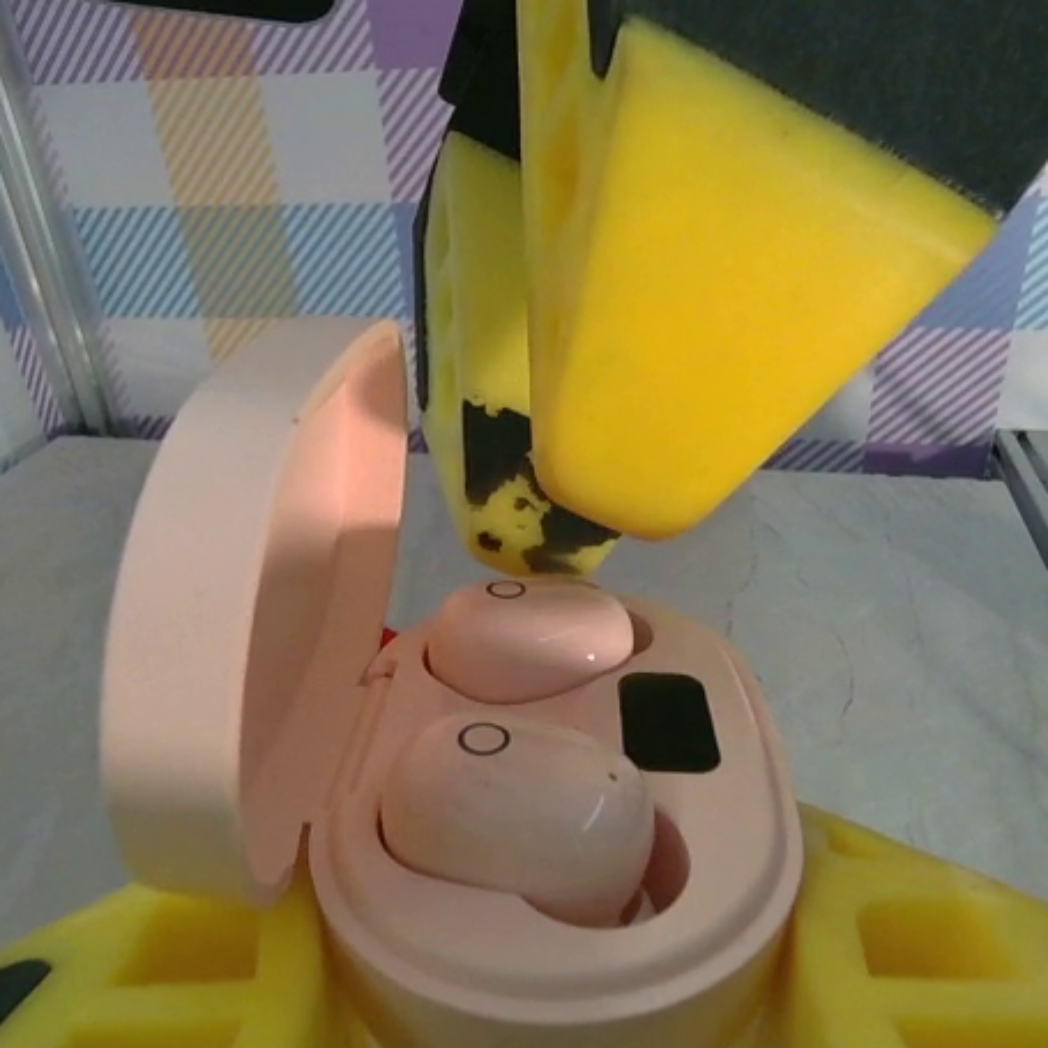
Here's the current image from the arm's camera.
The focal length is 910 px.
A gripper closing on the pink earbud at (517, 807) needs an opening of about thirteen millimetres.
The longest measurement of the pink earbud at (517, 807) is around twenty millimetres.
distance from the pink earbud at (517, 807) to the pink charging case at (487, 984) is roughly twelve millimetres
